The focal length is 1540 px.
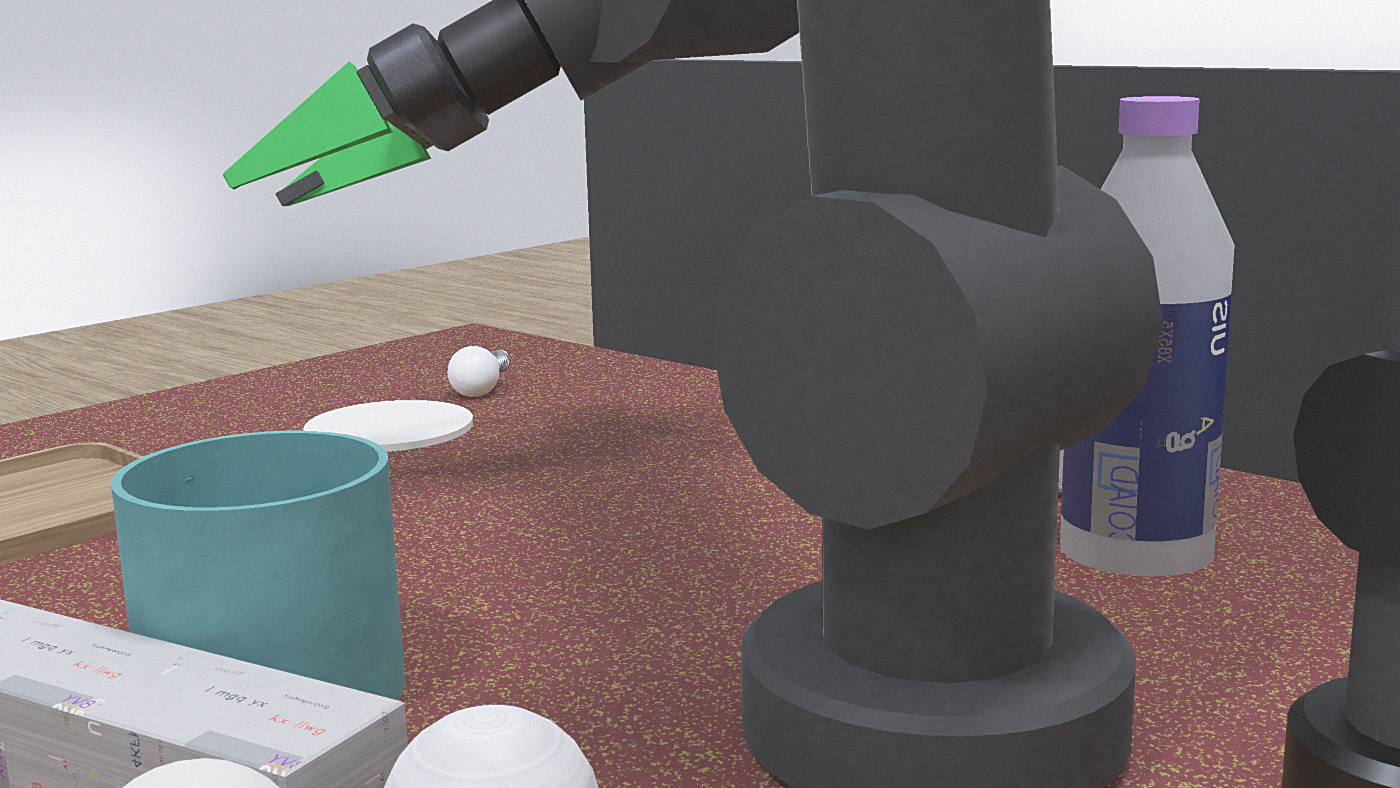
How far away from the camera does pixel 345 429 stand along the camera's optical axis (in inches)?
33.39

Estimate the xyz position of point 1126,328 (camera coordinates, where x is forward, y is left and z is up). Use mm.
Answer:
(450, -125, 19)

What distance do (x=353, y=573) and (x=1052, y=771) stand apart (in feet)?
0.74

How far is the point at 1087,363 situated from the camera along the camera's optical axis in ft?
1.43

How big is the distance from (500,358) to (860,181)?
21.36 inches

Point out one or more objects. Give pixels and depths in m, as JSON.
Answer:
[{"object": "coaster", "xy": [397, 423], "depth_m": 0.858}, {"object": "bottle", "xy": [1175, 423], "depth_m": 0.607}]

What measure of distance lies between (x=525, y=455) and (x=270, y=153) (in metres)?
0.23

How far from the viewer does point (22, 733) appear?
45.0cm

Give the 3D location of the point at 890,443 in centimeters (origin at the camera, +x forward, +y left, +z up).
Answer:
(41.9, -5.2, -1.3)

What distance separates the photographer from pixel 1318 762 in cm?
41.2

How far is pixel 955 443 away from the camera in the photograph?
0.40m

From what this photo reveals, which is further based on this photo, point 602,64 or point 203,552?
point 602,64

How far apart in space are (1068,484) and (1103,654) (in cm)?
18.0

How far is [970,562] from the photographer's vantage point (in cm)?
44.2

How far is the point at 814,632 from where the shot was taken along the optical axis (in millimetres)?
489

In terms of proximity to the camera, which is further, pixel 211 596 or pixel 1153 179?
pixel 1153 179

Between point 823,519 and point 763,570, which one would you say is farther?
point 763,570

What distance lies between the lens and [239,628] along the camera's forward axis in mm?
480
